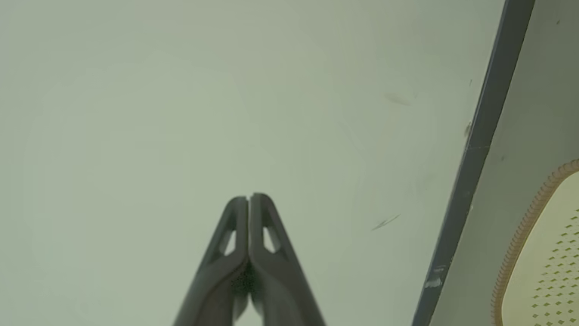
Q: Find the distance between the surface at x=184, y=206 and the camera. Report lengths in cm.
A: Approximately 58.3 cm.
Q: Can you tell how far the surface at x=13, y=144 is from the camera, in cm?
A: 46.3 cm from the camera.
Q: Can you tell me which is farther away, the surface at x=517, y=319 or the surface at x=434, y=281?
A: The surface at x=434, y=281 is more distant.
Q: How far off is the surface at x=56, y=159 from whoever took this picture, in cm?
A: Roughly 48.8 cm.
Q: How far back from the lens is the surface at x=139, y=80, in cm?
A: The depth is 48.7 cm.
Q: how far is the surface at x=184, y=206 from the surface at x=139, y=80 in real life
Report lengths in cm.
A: It comes to 20.8 cm.
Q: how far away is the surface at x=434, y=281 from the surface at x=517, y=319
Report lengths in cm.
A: It comes to 35.6 cm.
